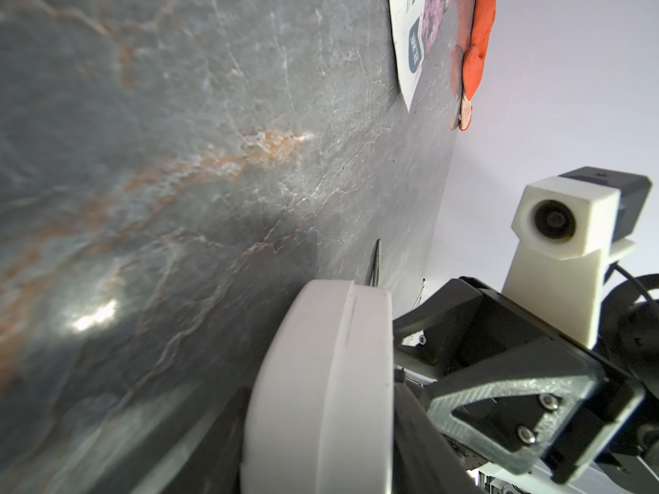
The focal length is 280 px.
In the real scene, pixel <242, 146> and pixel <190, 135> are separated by 0.7 inches, point to point.
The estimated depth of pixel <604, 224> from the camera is 4.8 inches.
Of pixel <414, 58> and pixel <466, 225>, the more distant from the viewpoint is pixel <466, 225>.
